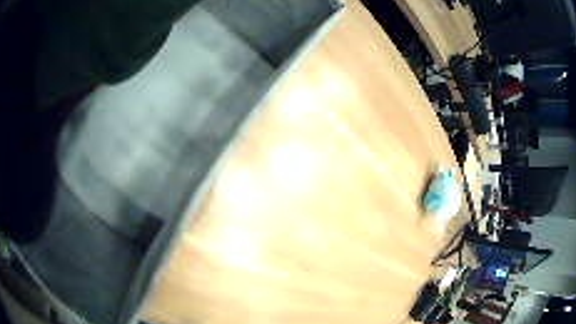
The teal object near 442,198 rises 3 inches from the table.
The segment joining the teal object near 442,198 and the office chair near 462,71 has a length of 13 inches.
